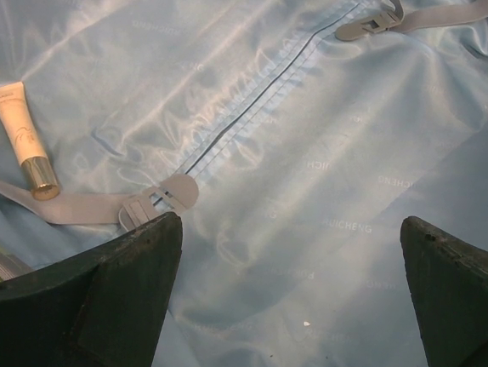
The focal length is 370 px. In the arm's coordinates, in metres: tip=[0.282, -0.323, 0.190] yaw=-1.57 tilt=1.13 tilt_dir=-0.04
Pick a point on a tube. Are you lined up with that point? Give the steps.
Tube: pixel (7, 99)
Spot straight below the gripper: (277, 248)
Error right in the image ≈ -0.226 m
Error up in the image ≈ 0.118 m
Image right, in the arm's axes = (cos(yaw), sin(yaw)) = (cos(-1.57), sin(-1.57)) = (0.001, -1.000)
Image up, in the arm's axes = (-sin(yaw), cos(yaw)) = (1.000, 0.001)
Move = error right · image right + error up · image up = -0.226 · (0.001, -1.000) + 0.118 · (1.000, 0.001) = (0.118, 0.226) m
New position = tip + move = (0.282, -0.323) + (0.118, 0.226) = (0.400, -0.097) m
Length of the move = √(0.118² + 0.226²) = 0.255 m
Lined up (within 0.02 m)? 0.255 ≥ 0.02, so no
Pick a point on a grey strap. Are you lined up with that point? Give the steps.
Grey strap: pixel (485, 7)
Spot straight below the gripper: (277, 248)
Error right in the image ≈ 0.175 m
Error up in the image ≈ 0.202 m
Image right, in the arm's axes = (cos(yaw), sin(yaw)) = (cos(-1.57), sin(-1.57)) = (0.001, -1.000)
Image up, in the arm's axes = (-sin(yaw), cos(yaw)) = (1.000, 0.001)
Move = error right · image right + error up · image up = 0.175 · (0.001, -1.000) + 0.202 · (1.000, 0.001) = (0.202, -0.175) m
New position = tip + move = (0.282, -0.323) + (0.202, -0.175) = (0.484, -0.498) m
Length of the move = √(0.202² + (-0.175)²) = 0.267 m
Lined up (within 0.02 m)? 0.267 ≥ 0.02, so no
